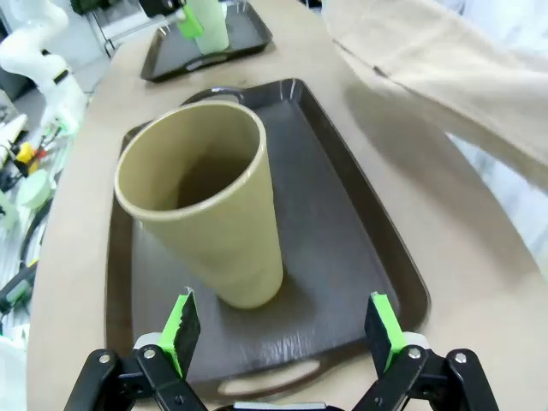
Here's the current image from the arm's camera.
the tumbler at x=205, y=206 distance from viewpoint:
0.135 meters
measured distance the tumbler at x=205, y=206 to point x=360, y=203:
0.204 meters
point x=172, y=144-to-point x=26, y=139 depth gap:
0.710 meters
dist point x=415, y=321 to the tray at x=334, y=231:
0.118 meters
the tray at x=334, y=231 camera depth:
0.300 meters
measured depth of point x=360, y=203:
0.304 meters
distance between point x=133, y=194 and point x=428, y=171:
0.307 meters
